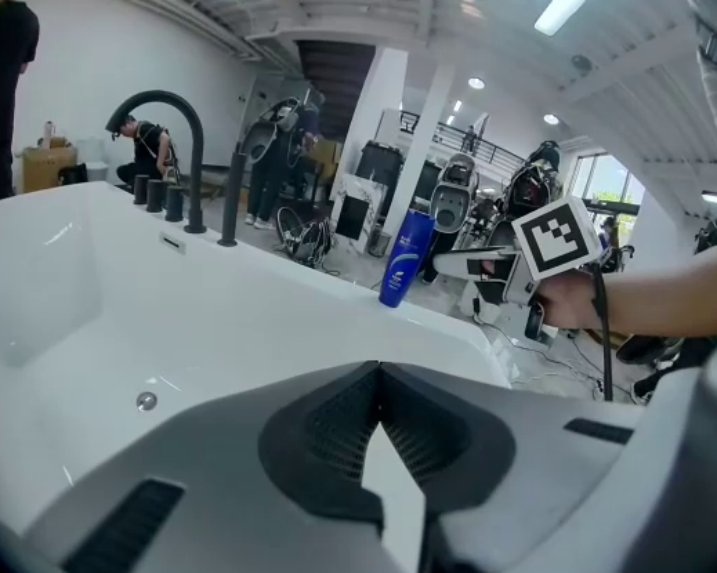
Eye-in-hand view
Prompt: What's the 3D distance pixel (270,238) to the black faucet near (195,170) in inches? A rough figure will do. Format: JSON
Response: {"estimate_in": 71}

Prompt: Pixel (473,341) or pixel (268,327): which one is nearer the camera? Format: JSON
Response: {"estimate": "pixel (473,341)"}

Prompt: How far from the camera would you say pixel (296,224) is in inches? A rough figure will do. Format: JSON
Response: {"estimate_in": 76}

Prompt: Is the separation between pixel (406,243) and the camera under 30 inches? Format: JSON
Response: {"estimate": true}

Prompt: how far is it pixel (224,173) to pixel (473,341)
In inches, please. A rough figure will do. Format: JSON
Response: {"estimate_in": 187}

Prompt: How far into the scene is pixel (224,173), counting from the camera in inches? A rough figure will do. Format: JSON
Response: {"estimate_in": 133}

